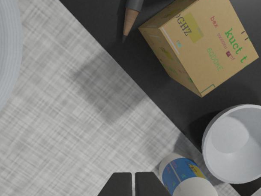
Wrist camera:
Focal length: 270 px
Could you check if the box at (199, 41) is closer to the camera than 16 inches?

Yep

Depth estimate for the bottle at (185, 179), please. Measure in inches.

About 10.1 inches

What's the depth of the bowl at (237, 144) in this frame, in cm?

About 31.3 centimeters

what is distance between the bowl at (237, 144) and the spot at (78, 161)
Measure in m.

About 0.184 meters

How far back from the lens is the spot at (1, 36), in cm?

About 24.2 centimeters

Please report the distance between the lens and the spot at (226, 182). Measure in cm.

About 33.1 centimeters

